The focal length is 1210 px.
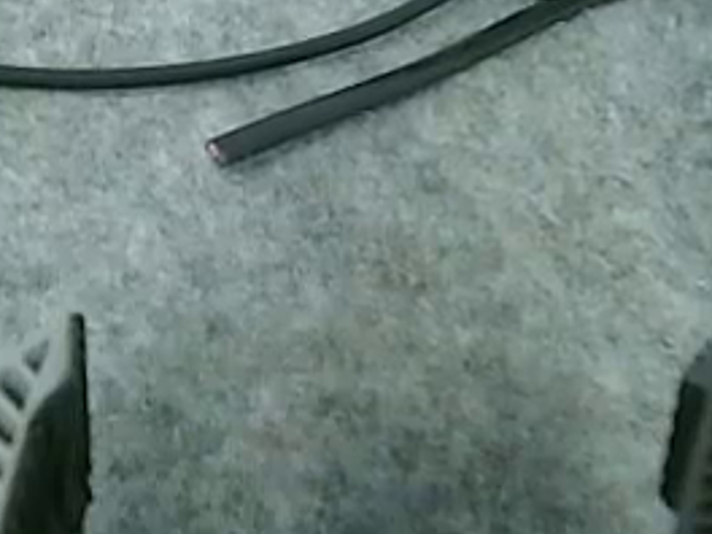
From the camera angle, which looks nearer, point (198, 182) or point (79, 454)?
point (79, 454)

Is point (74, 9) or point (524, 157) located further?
point (524, 157)

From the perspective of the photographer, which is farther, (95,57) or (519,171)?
(519,171)

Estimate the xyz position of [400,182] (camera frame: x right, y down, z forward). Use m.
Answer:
(0.008, -0.014, 0.206)

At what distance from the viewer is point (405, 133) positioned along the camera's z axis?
0.210m

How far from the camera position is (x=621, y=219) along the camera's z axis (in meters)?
0.221

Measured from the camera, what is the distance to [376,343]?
0.638 ft

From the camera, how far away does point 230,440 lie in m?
0.180

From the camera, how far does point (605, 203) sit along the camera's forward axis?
8.70 inches

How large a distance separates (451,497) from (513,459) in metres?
0.013

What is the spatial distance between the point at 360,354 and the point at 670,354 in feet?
0.185

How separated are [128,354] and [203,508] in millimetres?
24

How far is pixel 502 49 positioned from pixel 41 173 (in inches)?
3.52

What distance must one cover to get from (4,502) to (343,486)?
95 mm

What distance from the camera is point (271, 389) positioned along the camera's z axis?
0.185m

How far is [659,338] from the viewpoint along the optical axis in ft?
0.706

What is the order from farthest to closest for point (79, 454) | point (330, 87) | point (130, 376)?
point (330, 87), point (130, 376), point (79, 454)

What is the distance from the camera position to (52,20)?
0.191 m

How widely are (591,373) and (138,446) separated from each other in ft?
0.254

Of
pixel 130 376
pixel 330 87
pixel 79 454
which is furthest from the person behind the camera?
pixel 330 87

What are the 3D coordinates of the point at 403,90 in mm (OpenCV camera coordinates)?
(8, -30, 207)

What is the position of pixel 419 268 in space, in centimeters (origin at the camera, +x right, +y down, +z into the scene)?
(1.0, 0.0, 20.2)

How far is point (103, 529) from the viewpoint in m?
0.169
